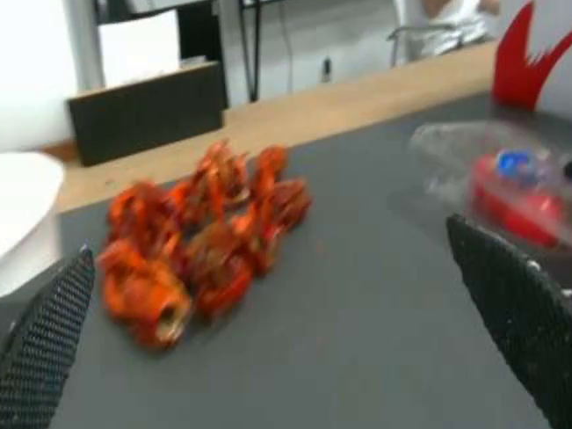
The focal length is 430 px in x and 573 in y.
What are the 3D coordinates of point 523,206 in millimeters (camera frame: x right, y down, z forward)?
(171, -5, 335)

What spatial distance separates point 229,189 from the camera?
372 mm

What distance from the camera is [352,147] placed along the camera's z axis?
517 millimetres

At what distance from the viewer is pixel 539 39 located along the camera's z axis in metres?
0.530

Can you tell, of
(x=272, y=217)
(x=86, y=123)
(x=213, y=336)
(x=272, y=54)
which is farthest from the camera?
(x=272, y=54)

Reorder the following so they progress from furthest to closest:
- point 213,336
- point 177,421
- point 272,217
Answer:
1. point 272,217
2. point 213,336
3. point 177,421

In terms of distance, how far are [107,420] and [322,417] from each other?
115 millimetres

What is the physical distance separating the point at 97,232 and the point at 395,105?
0.422 meters

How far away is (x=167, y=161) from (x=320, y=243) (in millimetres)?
298

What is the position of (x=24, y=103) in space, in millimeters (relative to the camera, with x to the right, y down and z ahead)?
(-403, -129, 613)

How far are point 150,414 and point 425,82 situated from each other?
0.618m

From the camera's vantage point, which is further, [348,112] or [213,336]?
[348,112]

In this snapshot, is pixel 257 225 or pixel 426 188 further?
pixel 426 188

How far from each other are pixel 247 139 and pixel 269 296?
313 mm

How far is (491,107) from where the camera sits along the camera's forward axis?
0.580 m

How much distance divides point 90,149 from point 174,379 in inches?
17.26

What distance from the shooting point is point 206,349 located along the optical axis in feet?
0.868

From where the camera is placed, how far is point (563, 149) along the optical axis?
1.479 ft

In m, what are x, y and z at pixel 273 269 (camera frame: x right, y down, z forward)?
(-0.010, 0.031, 0.329)

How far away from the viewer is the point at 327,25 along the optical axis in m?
2.855

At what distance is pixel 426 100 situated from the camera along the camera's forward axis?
0.634 m

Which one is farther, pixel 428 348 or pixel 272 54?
pixel 272 54

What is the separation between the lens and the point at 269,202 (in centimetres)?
36.2
